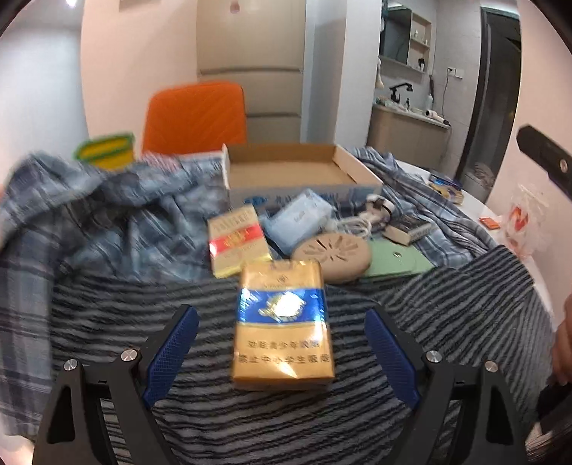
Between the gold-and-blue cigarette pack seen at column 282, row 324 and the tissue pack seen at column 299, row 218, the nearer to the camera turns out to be the gold-and-blue cigarette pack.
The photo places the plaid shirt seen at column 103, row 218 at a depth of 229 mm.
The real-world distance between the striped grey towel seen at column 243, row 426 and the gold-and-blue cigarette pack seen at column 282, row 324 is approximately 63 mm.
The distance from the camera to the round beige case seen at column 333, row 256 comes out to 217 mm.
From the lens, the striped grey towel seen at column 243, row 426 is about 89 mm away.
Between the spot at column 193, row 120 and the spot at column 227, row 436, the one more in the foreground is the spot at column 227, row 436.
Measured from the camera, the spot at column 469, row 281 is 176 mm away.
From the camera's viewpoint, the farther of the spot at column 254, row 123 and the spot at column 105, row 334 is the spot at column 254, row 123.
